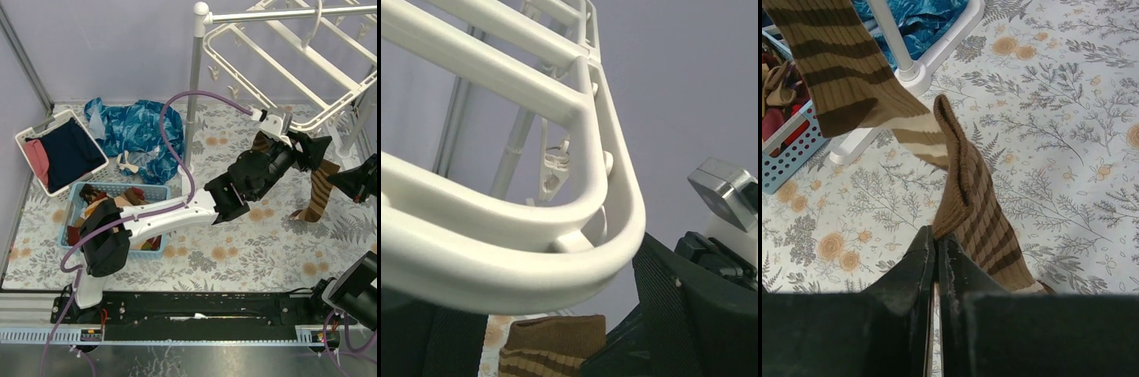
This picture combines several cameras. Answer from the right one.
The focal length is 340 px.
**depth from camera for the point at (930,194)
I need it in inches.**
Approximately 18.3 inches.

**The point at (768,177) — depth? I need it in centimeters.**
Looks like 52.8 centimeters.

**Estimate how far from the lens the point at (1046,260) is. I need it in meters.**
Somewhere near 0.380 meters.

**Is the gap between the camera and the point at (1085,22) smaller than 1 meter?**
yep

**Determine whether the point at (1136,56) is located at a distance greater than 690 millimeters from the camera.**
nope

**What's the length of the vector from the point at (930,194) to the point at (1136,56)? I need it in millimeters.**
Straight line: 337 millimeters.

